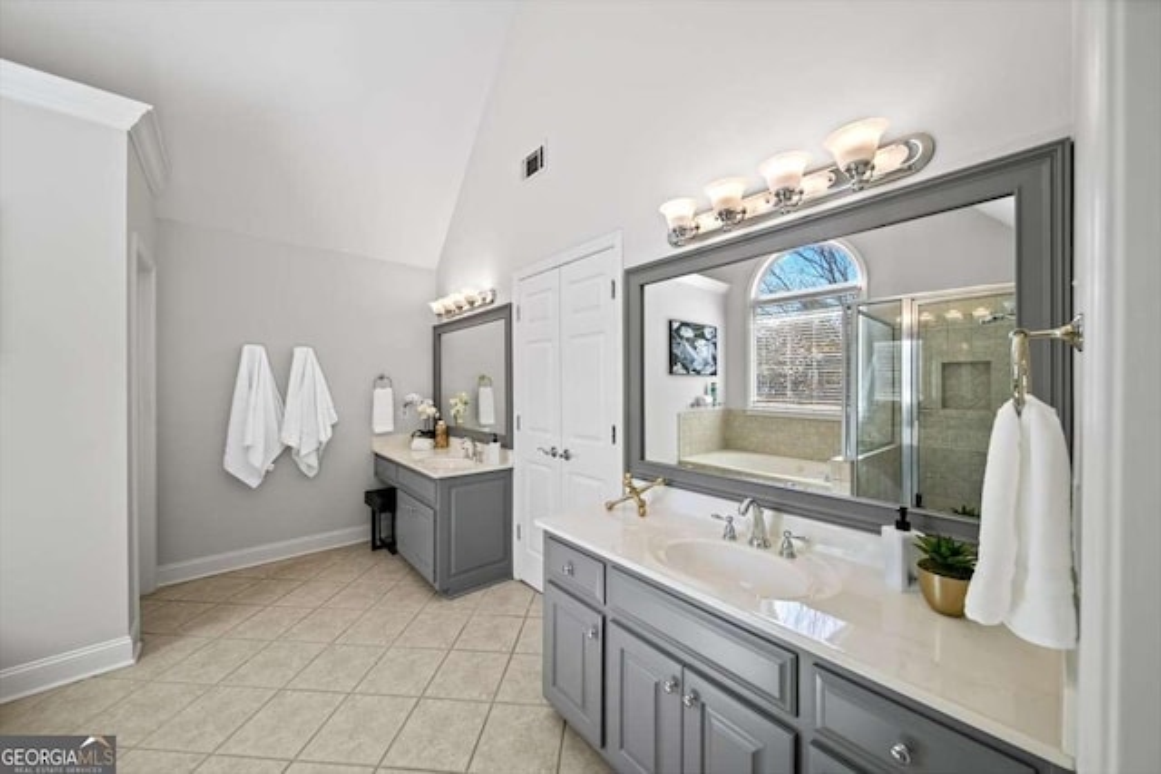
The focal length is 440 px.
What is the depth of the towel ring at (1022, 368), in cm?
77.4
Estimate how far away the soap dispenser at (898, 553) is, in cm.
123.2
